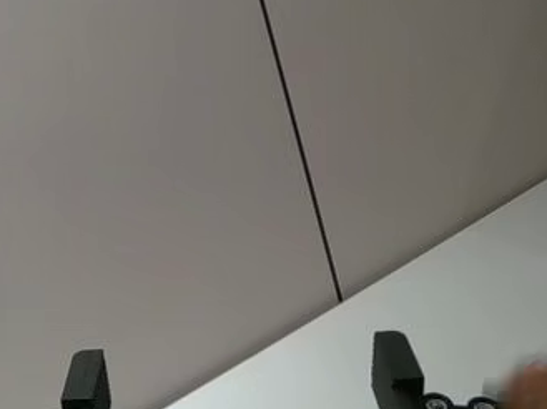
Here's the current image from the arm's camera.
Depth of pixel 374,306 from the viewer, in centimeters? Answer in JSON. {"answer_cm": 60.2}
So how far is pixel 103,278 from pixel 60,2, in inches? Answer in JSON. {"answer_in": 8.2}
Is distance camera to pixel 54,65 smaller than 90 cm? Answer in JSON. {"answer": true}
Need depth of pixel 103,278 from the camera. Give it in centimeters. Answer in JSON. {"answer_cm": 49.9}
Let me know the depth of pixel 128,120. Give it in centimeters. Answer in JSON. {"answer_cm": 48.0}
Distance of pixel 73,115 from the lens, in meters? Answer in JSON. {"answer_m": 0.457}
